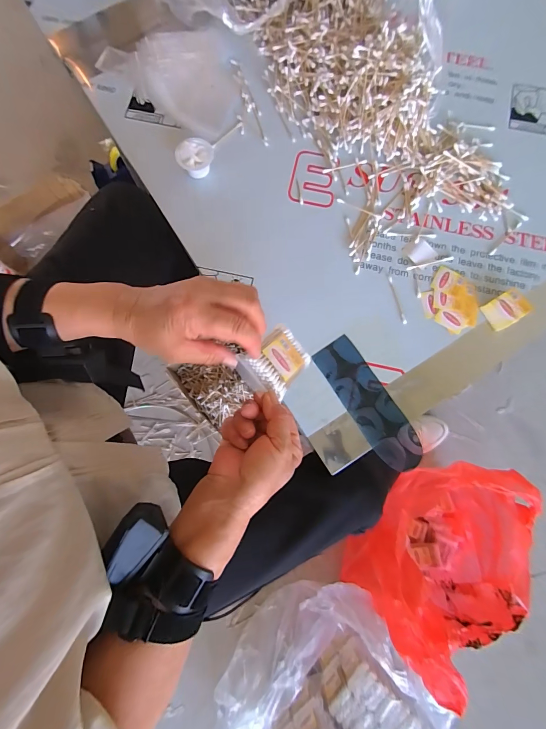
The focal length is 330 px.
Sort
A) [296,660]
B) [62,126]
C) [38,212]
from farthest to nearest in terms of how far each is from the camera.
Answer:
[62,126], [38,212], [296,660]

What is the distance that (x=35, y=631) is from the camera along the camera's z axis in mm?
174

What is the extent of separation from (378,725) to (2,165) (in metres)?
1.788

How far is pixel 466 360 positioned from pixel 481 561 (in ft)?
1.625

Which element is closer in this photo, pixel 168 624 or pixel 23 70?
pixel 168 624

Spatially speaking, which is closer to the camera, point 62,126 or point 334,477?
point 334,477

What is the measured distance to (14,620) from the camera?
0.556 ft

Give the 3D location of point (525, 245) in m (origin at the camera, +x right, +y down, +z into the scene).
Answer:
(0.374, -0.176, 0.494)

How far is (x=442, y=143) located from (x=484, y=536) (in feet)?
2.415

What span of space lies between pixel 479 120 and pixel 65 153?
45.73 inches

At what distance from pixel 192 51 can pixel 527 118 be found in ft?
1.797

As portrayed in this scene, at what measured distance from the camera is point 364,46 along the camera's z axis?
47.8cm

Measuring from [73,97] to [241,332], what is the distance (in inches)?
52.03

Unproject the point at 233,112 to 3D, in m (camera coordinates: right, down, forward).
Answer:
(-0.063, -0.401, 0.532)

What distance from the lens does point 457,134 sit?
52.7 cm

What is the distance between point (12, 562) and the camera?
179 mm

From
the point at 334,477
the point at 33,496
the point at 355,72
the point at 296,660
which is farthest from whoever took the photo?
the point at 296,660

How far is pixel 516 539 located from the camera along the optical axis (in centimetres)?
61.4

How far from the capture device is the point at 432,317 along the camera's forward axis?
18.62 inches

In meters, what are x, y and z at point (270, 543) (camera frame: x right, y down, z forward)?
(-0.003, 0.210, 0.392)

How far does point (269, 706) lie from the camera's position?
0.537 m

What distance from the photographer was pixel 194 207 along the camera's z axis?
55.4cm

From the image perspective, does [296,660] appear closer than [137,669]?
No
